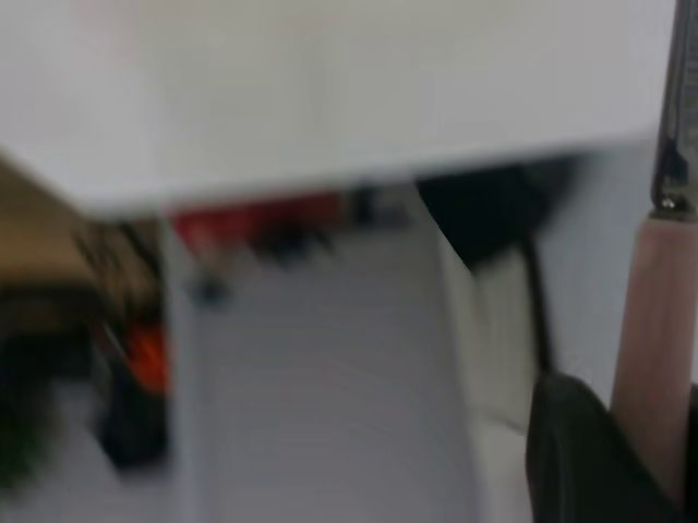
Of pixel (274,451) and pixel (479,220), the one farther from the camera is pixel (274,451).
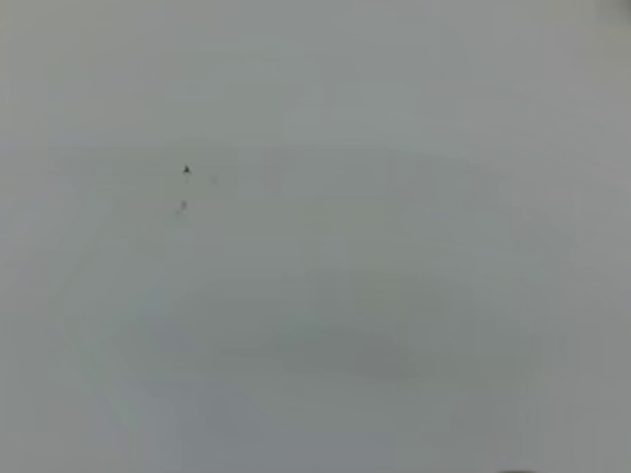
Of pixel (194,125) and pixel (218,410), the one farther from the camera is pixel (194,125).
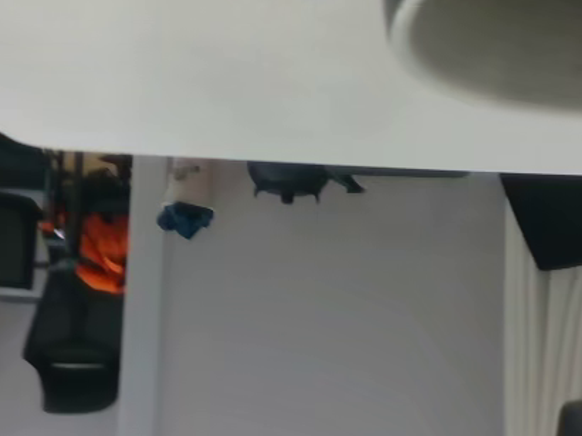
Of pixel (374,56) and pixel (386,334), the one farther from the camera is pixel (386,334).
